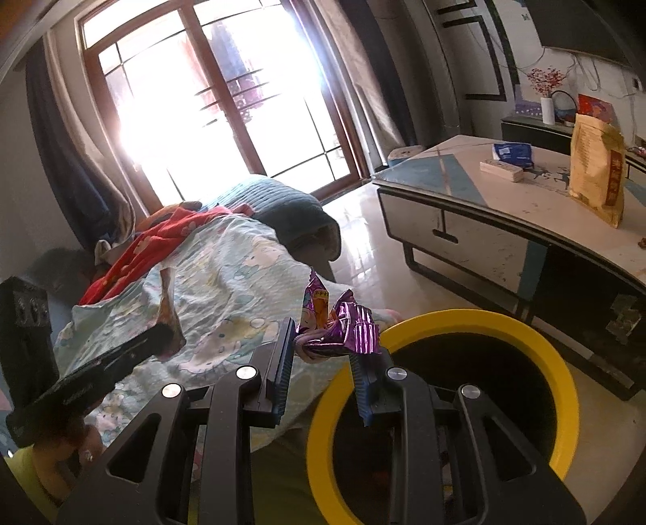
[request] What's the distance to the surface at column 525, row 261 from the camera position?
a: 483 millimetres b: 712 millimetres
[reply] a
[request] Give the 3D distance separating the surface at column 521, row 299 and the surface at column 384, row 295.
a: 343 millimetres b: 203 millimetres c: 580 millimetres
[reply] c
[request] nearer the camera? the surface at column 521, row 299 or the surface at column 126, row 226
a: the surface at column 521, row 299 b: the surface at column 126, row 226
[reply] a
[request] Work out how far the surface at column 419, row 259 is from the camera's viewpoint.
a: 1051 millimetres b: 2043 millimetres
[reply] a
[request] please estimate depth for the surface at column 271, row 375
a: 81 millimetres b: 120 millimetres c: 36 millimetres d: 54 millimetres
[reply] a
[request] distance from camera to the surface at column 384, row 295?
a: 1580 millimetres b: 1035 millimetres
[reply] b
